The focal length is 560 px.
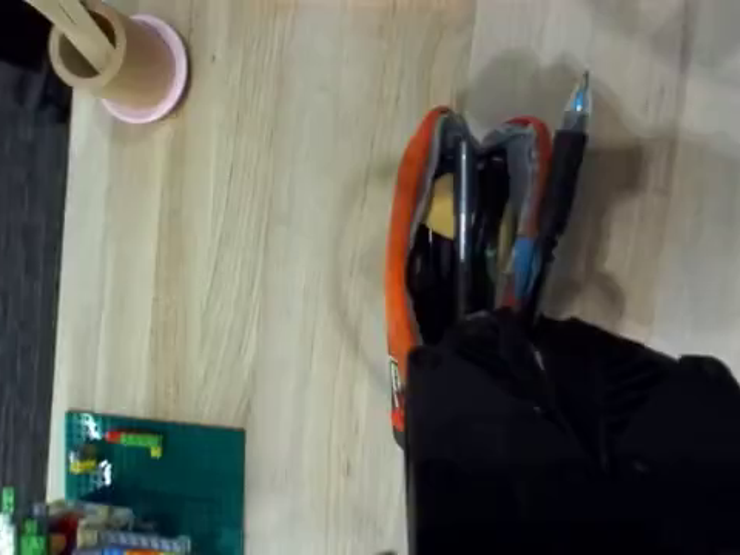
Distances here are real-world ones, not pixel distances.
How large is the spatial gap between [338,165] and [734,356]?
28.9cm

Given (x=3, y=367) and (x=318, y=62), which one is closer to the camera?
(x=318, y=62)

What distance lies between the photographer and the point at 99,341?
0.463m

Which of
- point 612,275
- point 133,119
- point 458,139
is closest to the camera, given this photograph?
point 458,139

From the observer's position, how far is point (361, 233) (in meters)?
0.401

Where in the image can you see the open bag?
[401,245]

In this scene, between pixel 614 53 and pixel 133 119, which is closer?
pixel 614 53

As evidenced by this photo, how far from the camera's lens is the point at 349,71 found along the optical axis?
1.309 feet

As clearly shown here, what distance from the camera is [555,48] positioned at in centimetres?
36.2

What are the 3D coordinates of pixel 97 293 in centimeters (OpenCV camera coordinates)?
(-21.8, 1.3, 46.1)

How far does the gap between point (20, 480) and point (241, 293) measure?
1.559 meters

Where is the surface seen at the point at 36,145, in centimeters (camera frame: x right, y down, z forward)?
(-87.7, -34.7, 152.0)

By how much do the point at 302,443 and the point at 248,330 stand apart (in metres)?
0.094

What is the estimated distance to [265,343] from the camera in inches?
16.73

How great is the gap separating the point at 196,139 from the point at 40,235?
1.330 meters

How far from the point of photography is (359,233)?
402mm

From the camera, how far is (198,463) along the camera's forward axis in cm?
44.0

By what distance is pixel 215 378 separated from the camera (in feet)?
1.435

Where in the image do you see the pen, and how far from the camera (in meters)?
(561,170), 0.191 meters
